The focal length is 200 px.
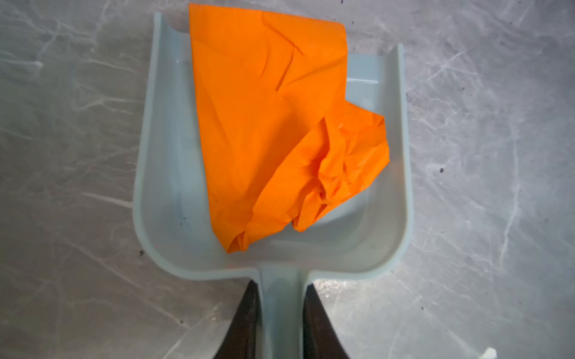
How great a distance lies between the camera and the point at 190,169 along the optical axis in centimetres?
10.7

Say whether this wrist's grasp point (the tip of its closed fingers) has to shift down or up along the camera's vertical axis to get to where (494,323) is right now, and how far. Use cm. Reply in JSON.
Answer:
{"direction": "down", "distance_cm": 3.5}

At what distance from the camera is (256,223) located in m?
0.094

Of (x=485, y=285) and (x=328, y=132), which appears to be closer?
(x=328, y=132)

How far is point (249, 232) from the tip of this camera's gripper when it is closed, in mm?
30

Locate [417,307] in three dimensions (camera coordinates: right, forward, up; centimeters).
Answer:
(8.3, 12.1, -7.4)

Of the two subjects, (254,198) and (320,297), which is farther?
(320,297)

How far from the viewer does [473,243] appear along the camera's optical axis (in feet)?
0.411

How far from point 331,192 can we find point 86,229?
12.7cm

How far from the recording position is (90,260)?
0.346 ft

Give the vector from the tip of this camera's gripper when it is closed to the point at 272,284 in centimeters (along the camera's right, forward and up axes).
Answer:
(-0.2, -1.2, 0.9)

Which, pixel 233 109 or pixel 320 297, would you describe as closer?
pixel 233 109

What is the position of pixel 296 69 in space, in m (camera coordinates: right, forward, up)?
(0.008, 0.100, 0.049)

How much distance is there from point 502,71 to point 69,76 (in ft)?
0.836

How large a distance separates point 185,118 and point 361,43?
0.359ft

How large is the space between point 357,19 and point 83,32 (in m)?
0.152

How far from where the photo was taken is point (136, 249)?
0.108m

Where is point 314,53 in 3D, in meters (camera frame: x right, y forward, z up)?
(0.017, 0.100, 0.057)

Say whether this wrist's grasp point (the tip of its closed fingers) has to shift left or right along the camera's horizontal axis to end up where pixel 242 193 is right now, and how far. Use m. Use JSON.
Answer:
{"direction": "left", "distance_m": 0.018}

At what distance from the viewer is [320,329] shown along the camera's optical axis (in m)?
0.068

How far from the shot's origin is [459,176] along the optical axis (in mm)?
125

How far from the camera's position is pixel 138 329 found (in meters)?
0.107

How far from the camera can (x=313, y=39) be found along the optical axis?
9.9 centimetres

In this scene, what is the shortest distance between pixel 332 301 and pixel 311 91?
110 mm

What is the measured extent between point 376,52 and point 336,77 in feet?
0.138
